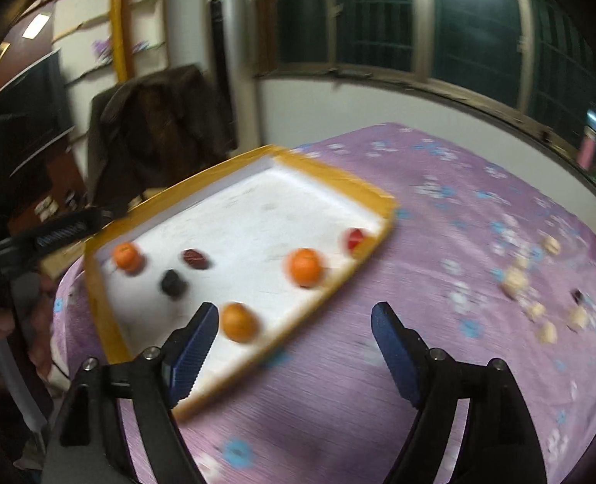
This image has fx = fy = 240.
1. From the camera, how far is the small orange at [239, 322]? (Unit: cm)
16.5 centimetres
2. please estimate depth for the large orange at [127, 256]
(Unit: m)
0.206 metres
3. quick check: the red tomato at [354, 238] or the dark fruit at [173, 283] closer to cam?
the dark fruit
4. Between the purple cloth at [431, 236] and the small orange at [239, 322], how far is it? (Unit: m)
0.247 metres
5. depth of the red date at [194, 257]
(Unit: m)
0.224 metres
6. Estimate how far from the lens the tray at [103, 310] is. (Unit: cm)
16.2 centimetres
